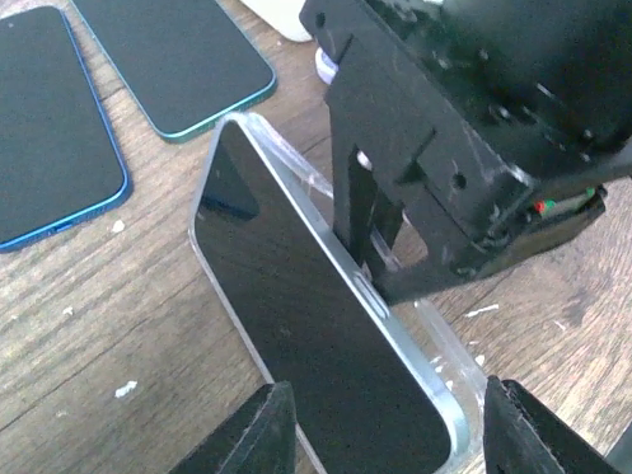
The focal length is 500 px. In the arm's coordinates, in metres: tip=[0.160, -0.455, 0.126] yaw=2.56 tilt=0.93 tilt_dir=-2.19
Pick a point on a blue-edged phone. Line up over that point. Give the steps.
Blue-edged phone: pixel (48, 165)
Spot straight below the gripper: (379, 445)
Offset right in the picture: about -0.162 m
Offset up in the picture: about 0.130 m
Picture right, in the arm's axes = (cos(yaw), sin(yaw)) = (cos(2.56), sin(2.56)) = (-0.836, 0.549)
Picture up, in the arm's axes = (-sin(yaw), cos(yaw)) = (-0.549, -0.836)
Move = offset right * picture right + offset up * picture up = -0.162 * (-0.836, 0.549) + 0.130 * (-0.549, -0.836) = (0.064, -0.198) m
Goal = tip + move = (0.160, -0.455) + (0.064, -0.198) = (0.224, -0.653) m
Distance to move = sqrt(0.064^2 + (-0.198)^2) = 0.208 m
Already lined up (within 0.02 m)? 0.208 >= 0.02, so no
